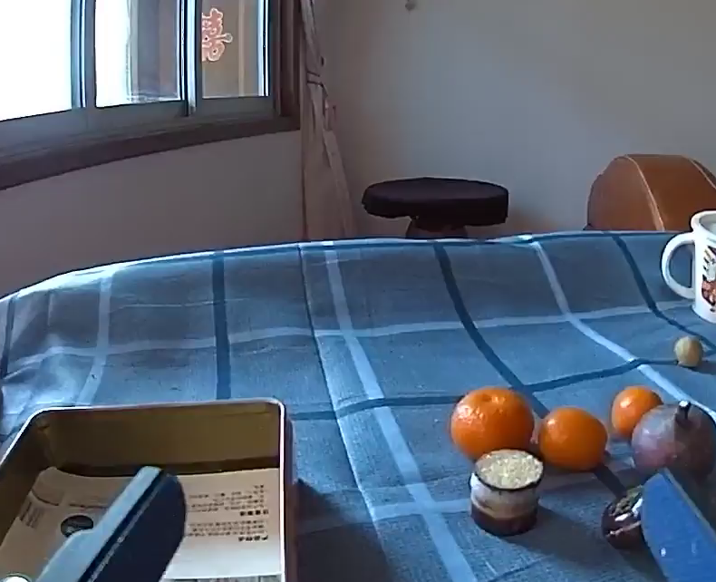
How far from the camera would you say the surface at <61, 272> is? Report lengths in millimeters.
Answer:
about 1283 millimeters
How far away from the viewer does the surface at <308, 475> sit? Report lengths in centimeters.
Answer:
about 29.5 centimeters
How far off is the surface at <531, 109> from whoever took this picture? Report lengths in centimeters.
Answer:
about 239.5 centimeters
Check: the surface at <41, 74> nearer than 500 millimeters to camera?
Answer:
no
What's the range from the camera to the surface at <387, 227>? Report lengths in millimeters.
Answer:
about 2615 millimeters
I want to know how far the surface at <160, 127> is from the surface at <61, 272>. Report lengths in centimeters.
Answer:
about 61.1 centimeters
